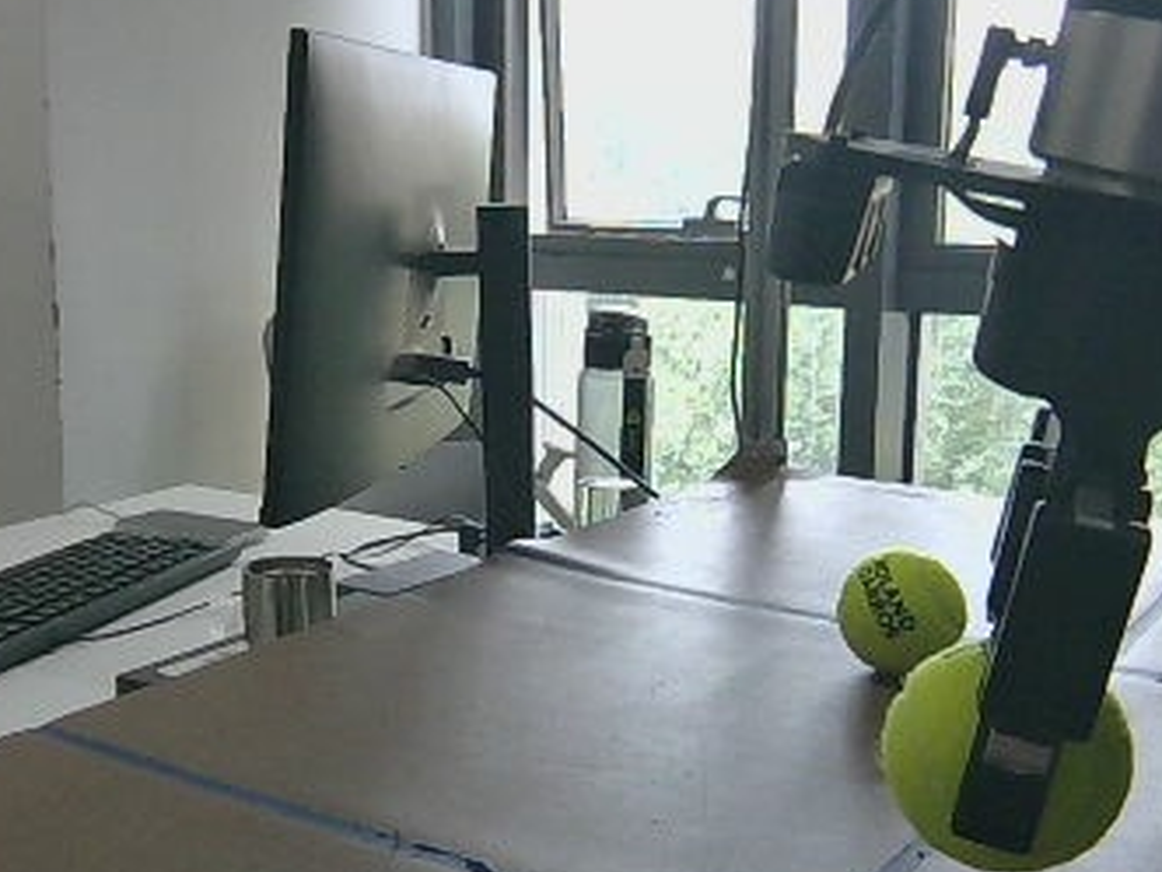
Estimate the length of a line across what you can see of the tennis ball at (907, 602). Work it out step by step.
Actual size ≈ 6.5 cm
Edges: (848, 639), (953, 575)
Apparent size = √((953 - 848)² + (639 - 575)²) = 123 px
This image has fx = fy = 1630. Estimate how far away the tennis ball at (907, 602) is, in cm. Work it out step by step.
Distance from the camera = focal length · actual size / apparent size = 1630 · 6.5 / 123 = 86.1 cm
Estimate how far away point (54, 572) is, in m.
1.410
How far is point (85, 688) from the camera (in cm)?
116.0
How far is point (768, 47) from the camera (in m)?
1.345
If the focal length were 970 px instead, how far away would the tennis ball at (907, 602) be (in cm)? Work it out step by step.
Distance from the camera = focal length · actual size / apparent size = 970 · 6.5 / 123 = 51.3 cm
